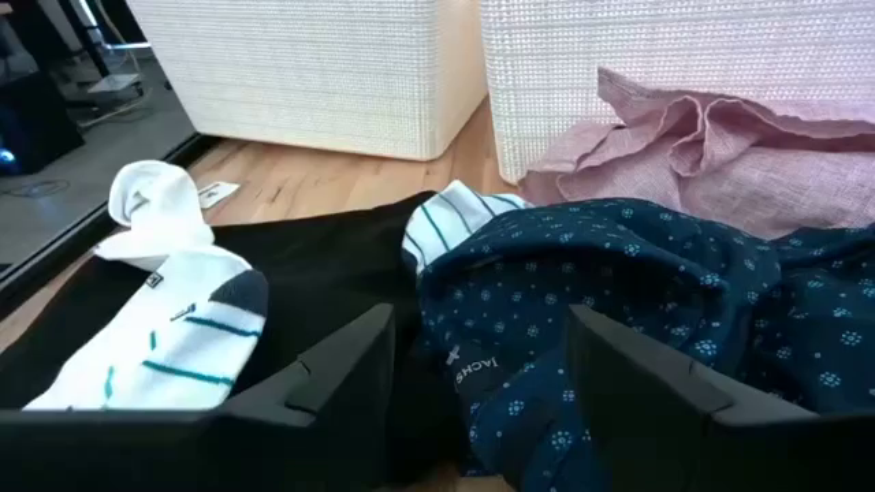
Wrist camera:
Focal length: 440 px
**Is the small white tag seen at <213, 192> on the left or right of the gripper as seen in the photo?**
left

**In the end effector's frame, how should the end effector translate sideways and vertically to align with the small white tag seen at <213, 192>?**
10.0 in to the left; 1.9 in down

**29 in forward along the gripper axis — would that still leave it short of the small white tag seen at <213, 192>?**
no

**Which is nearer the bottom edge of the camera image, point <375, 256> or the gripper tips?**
the gripper tips

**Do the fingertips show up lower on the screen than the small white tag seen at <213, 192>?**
yes

